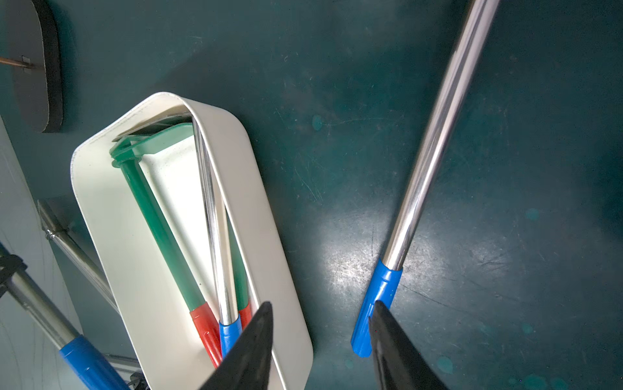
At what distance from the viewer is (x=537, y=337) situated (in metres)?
0.200

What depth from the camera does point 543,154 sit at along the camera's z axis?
0.575 feet

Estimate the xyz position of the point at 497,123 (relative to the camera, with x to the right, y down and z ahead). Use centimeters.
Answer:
(15.3, -5.4, 18.2)

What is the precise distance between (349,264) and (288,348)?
107 millimetres

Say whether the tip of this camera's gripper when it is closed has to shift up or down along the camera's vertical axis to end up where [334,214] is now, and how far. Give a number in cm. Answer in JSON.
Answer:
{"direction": "up", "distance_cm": 2.7}

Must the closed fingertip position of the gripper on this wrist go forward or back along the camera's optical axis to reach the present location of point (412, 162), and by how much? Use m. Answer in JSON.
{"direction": "forward", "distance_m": 0.116}

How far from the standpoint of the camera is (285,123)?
0.828 feet

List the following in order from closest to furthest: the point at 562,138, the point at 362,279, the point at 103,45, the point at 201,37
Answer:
1. the point at 562,138
2. the point at 362,279
3. the point at 201,37
4. the point at 103,45

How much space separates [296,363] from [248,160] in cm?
22.1

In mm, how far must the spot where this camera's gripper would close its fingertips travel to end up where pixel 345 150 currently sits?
168

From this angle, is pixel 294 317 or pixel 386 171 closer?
pixel 386 171

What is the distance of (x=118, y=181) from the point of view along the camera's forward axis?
1.073 feet

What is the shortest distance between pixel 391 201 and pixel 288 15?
0.690 feet

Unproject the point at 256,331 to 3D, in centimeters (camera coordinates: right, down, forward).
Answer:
(-2.0, 4.4, 7.5)

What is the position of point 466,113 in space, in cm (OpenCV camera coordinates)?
(13.1, -6.3, 18.9)

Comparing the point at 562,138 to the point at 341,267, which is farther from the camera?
the point at 341,267

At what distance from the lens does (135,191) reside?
0.315 metres

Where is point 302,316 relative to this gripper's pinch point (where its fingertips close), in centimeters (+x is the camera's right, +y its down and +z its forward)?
(-1.6, 9.9, 18.7)

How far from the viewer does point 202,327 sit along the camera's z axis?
318mm

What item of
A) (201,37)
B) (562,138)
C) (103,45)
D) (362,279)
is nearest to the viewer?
(562,138)

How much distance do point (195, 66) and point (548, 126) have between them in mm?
373

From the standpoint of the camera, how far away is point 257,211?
0.244 metres

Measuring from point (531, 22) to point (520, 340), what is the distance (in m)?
0.255

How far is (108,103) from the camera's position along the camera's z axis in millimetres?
364

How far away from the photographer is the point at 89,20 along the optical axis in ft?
1.132

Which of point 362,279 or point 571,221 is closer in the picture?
point 571,221

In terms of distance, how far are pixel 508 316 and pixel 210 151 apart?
31.4 centimetres
